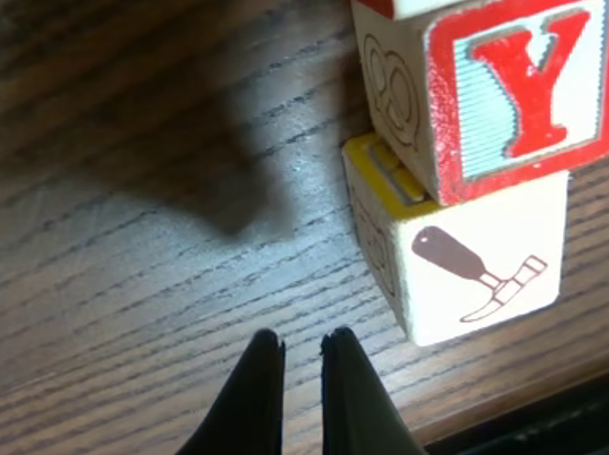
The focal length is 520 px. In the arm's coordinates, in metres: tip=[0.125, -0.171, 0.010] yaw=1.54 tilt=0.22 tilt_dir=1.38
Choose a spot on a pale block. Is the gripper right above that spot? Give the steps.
Pale block: pixel (464, 259)
Where the gripper would land: (270, 275)
Error right in the image ≈ 0.027 m
Error up in the image ≈ 0.022 m
Image right, in the arm's axes = (cos(yaw), sin(yaw)) = (cos(1.54), sin(1.54)) = (0.031, 1.000)
Image up, in the arm's axes = (-sin(yaw), cos(yaw)) = (-1.000, 0.031)
Move = error right × image right + error up × image up = 0.027 × (0.031, 1.000) + 0.022 × (-1.000, 0.031) = (-0.021, 0.028) m
New position = tip + move = (0.125, -0.171) + (-0.021, 0.028) = (0.104, -0.143) m
Length of the move = √((-0.021)² + 0.028²) = 0.035 m
Lined up (within 0.02 m)? 0.035 ≥ 0.02, so no
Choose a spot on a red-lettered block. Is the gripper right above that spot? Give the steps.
Red-lettered block: pixel (495, 71)
Where the gripper would land: (270, 275)
Error right in the image ≈ 0.026 m
Error up in the image ≈ 0.055 m
Image right, in the arm's axes = (cos(yaw), sin(yaw)) = (cos(1.54), sin(1.54)) = (0.031, 1.000)
Image up, in the arm's axes = (-sin(yaw), cos(yaw)) = (-1.000, 0.031)
Move = error right × image right + error up × image up = 0.026 × (0.031, 1.000) + 0.055 × (-1.000, 0.031) = (-0.054, 0.028) m
New position = tip + move = (0.125, -0.171) + (-0.054, 0.028) = (0.071, -0.143) m
Length of the move = √((-0.054)² + 0.028²) = 0.061 m
Lined up (within 0.02 m)? 0.061 ≥ 0.02, so no
